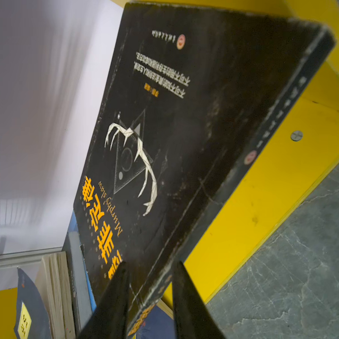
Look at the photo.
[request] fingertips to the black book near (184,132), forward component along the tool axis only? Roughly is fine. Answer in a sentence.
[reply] The black book near (184,132) lies ahead of the gripper tips, along the gripper axis, by 3 cm.
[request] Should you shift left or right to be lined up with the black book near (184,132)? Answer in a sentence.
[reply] To reach the black book near (184,132), the hand has to go right.
